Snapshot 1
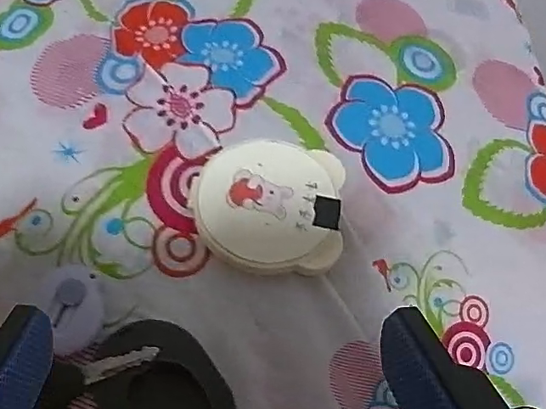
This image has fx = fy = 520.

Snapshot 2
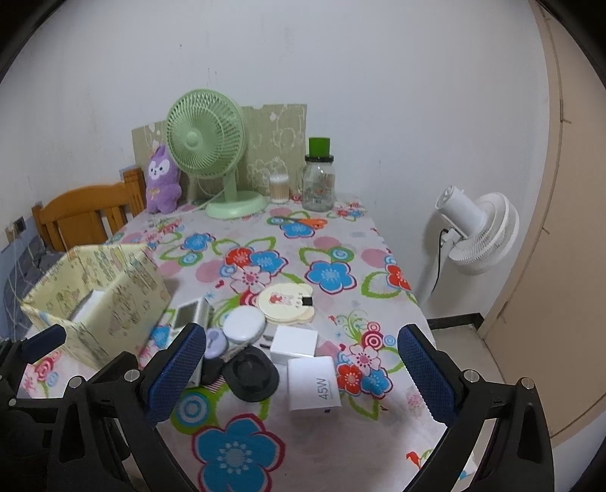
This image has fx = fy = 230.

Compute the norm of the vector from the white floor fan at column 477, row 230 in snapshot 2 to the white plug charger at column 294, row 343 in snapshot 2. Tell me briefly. Best guess: 62.6 cm.
